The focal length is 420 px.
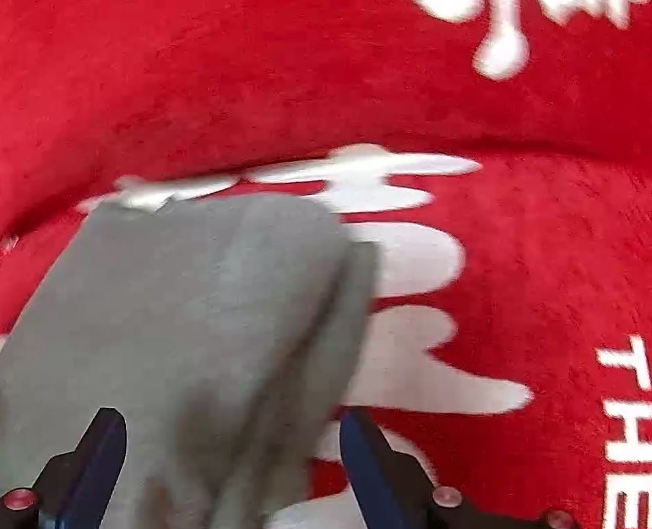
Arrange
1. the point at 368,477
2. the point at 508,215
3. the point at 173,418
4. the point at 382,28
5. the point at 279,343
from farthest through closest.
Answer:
the point at 508,215 > the point at 382,28 > the point at 279,343 > the point at 173,418 > the point at 368,477

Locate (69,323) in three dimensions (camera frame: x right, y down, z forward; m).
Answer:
(-0.153, 0.034, 0.217)

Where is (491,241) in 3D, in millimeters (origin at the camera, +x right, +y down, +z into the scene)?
(103, -16, 247)

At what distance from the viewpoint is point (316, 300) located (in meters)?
0.21

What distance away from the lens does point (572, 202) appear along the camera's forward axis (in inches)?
10.13

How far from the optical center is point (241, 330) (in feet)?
0.62

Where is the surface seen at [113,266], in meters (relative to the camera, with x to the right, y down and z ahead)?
(-0.136, -0.001, 0.246)

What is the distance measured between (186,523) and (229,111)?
23.8 cm

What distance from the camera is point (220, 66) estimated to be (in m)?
0.24

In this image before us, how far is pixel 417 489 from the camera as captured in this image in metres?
0.08

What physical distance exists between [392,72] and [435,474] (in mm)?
216

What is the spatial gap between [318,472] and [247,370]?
57 mm

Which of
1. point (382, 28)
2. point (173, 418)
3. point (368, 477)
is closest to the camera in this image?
point (368, 477)

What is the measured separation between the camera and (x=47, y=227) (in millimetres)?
405

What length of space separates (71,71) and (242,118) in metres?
0.14

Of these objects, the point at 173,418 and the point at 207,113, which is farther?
the point at 207,113

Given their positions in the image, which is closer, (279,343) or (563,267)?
(279,343)

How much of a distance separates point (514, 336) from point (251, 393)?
134 millimetres

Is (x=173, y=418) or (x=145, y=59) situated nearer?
(x=173, y=418)

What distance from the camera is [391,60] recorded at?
0.23 m

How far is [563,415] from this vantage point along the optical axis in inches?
6.50

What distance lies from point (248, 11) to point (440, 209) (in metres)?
0.17

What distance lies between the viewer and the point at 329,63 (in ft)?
0.77
